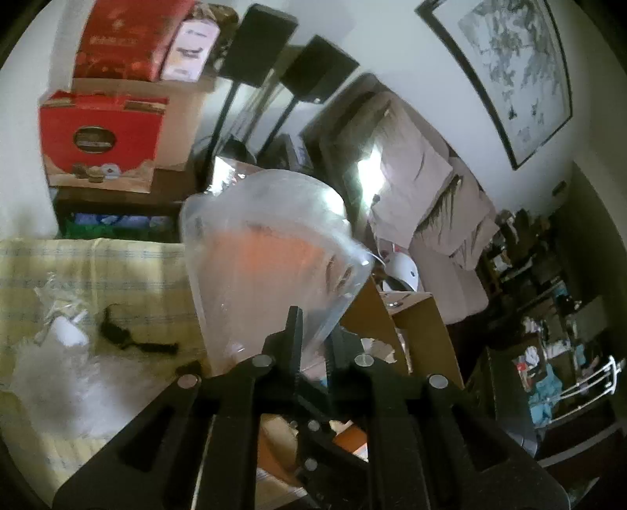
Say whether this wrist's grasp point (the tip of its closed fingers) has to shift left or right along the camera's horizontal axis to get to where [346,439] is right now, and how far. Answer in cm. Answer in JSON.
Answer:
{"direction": "right", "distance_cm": 4.2}

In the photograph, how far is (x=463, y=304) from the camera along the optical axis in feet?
4.336

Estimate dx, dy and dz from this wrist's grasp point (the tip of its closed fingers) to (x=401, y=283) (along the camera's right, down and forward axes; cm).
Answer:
(32.0, 7.3, 68.9)

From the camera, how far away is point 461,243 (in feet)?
4.683

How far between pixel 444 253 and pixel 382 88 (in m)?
1.100

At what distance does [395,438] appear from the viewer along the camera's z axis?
4.4 cm

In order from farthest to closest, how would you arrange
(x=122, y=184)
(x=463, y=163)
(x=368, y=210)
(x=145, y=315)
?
(x=463, y=163) → (x=368, y=210) → (x=122, y=184) → (x=145, y=315)

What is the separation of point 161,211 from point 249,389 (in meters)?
0.613

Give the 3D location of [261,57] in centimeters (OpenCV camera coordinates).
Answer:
(-12.5, -48.4, 44.8)

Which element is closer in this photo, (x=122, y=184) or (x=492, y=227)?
(x=122, y=184)

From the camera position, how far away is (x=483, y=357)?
107 millimetres

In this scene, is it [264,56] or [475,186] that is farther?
[475,186]

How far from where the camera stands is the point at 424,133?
878mm

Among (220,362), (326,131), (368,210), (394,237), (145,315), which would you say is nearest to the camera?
(220,362)

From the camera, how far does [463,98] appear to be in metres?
0.875

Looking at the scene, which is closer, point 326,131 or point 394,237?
point 326,131

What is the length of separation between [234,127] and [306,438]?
1.043 metres

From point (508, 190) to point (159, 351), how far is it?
102.99 inches

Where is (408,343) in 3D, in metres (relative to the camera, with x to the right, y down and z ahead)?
(0.261, 0.241, 0.582)

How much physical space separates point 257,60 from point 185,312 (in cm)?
58.4

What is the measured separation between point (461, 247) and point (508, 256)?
51.33 inches

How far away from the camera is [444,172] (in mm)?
1011

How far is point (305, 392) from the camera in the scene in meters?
0.142

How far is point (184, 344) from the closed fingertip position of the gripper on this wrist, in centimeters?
21.3

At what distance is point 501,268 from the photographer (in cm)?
205.1

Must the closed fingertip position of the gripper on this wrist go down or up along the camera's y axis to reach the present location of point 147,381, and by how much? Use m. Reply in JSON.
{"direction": "down", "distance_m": 0.112}

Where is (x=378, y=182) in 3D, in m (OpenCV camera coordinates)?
(0.196, -0.206, 0.668)
